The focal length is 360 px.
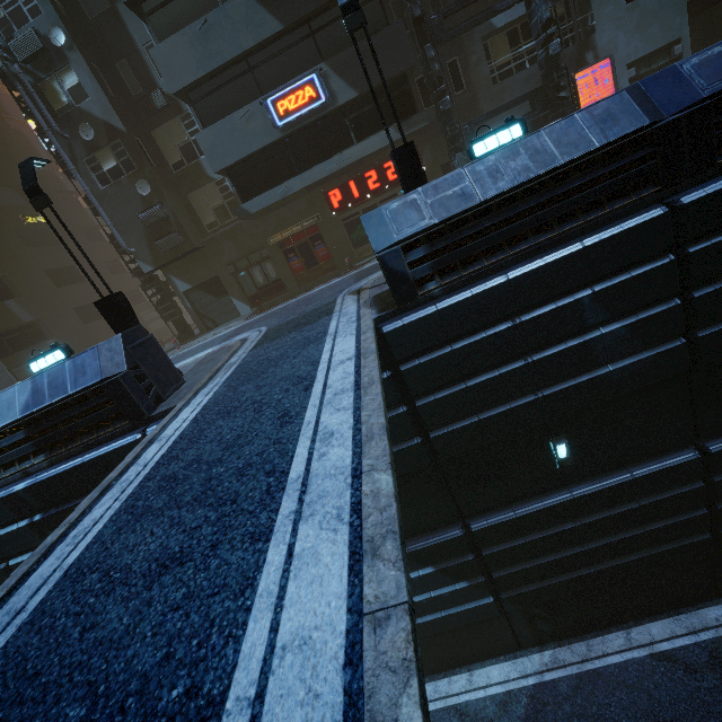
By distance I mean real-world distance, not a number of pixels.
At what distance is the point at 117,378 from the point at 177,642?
7480 mm

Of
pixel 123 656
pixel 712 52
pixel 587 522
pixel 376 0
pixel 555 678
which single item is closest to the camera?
pixel 123 656

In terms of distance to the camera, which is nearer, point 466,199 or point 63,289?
point 466,199

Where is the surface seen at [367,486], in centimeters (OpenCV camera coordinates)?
(5, 106, 304)

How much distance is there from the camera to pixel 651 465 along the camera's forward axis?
893 centimetres

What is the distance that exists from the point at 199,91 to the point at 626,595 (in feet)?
75.4

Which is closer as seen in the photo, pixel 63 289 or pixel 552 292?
pixel 552 292

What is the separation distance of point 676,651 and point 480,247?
12716mm

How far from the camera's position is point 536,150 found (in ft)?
23.1

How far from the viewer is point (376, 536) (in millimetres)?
2539

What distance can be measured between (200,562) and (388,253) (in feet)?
20.0

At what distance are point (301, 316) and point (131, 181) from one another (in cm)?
1170

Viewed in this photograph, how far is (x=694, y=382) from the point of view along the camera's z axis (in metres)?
8.22

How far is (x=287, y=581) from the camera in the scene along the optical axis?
2.55 meters

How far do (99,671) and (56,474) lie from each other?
27.6 feet

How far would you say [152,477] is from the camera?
527cm

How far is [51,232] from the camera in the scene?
27.1m

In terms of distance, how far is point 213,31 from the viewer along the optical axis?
13.3m

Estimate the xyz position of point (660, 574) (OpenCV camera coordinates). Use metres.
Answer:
(8.68, 6.19, 10.46)

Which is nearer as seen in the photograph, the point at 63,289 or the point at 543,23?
the point at 543,23

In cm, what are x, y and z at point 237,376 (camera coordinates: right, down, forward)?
(-292, 36, 852)

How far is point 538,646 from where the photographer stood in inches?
458

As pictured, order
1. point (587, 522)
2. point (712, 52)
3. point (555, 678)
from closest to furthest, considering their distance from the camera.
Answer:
point (712, 52), point (587, 522), point (555, 678)
